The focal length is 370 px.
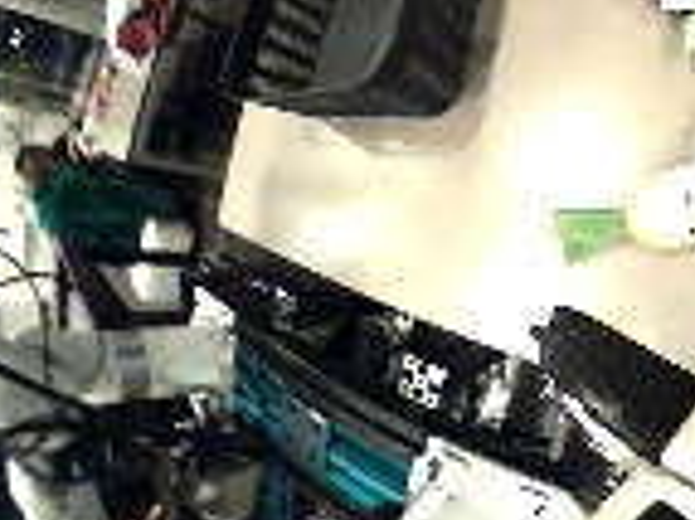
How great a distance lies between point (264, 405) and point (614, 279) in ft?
1.568

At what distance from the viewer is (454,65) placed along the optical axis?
1.139 ft

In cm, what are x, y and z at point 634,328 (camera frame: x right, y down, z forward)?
(24.1, 6.7, 25.1)

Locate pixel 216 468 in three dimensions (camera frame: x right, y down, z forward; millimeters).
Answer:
(-246, 355, 605)

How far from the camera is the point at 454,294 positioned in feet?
1.246

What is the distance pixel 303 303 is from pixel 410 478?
0.292m

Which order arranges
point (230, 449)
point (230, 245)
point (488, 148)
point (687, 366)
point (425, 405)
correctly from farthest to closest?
point (230, 245) → point (230, 449) → point (425, 405) → point (488, 148) → point (687, 366)

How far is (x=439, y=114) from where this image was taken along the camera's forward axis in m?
0.383

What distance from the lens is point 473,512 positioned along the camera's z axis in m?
0.290

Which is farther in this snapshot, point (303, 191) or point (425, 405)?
point (303, 191)

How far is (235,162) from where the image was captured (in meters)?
0.707

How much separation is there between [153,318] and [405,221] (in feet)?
2.122

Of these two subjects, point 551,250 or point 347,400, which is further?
point 347,400

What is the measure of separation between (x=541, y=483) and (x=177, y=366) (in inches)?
19.44

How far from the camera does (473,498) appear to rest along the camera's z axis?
0.967ft

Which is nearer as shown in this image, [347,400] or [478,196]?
[478,196]

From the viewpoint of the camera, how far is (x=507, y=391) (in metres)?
0.653

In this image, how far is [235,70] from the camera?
46.9 cm

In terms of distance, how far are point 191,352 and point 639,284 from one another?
590 mm

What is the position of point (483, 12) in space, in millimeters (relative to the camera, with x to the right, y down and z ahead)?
(141, -293, 351)

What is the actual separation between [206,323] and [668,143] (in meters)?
0.674

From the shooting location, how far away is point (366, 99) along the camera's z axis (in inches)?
13.48

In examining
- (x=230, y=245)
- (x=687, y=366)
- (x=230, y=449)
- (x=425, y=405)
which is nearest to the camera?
(x=687, y=366)
